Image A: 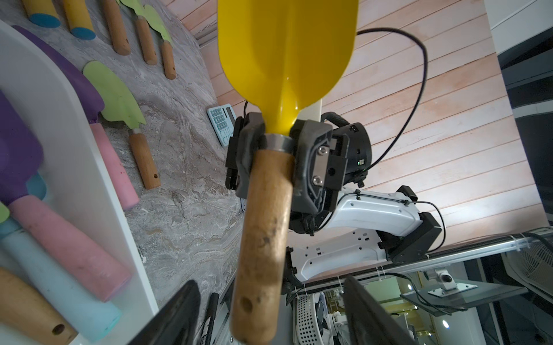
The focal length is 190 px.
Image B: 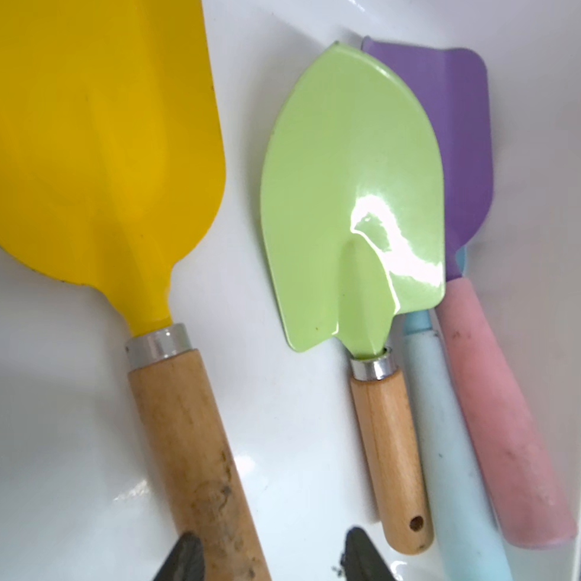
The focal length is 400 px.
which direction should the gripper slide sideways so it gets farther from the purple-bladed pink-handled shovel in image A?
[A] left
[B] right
B

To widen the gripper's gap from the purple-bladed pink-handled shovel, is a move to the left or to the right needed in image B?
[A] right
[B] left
B

